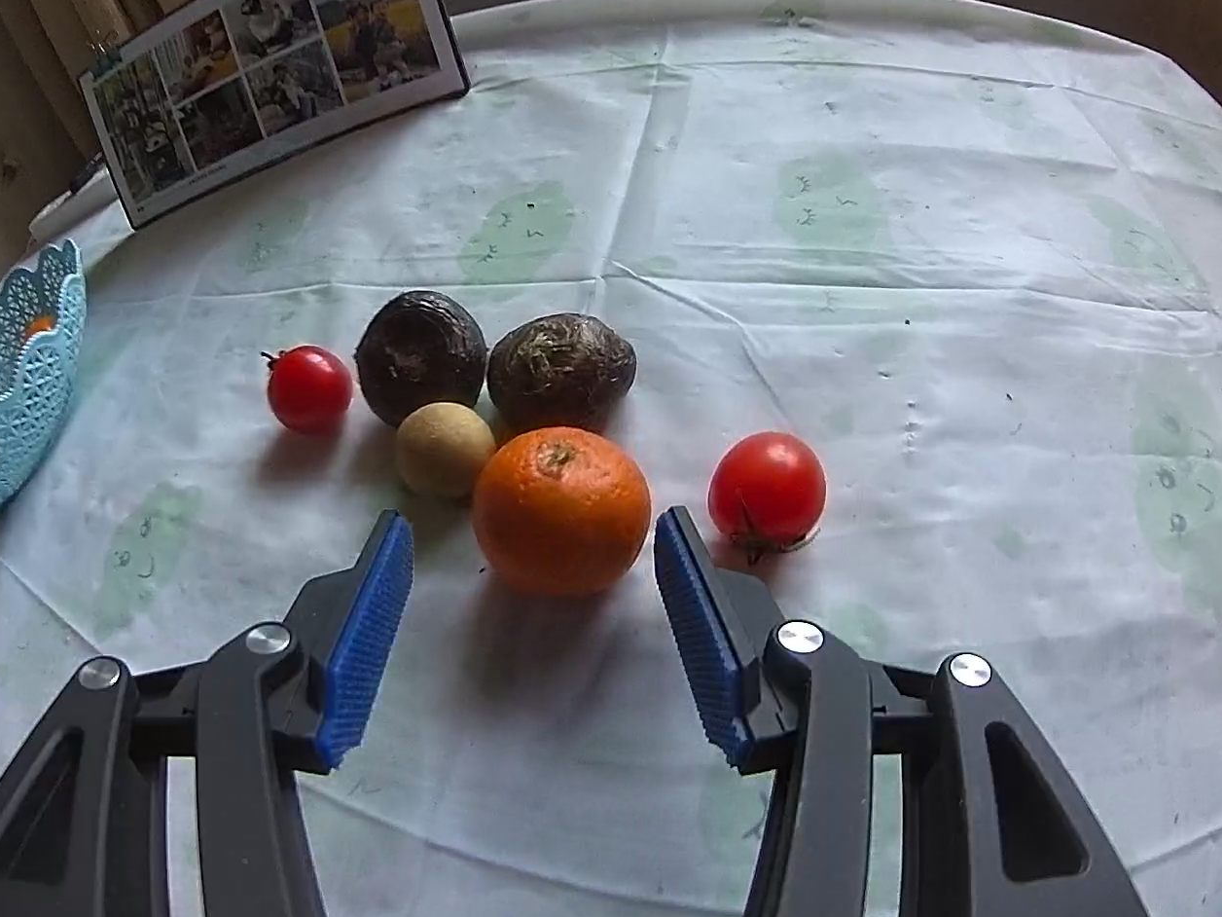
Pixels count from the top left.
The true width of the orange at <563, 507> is 0.038 meters.
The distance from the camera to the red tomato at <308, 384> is 0.180 meters.
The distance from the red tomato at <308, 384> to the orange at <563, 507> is 0.102 meters.
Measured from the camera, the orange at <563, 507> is 0.117 meters away.
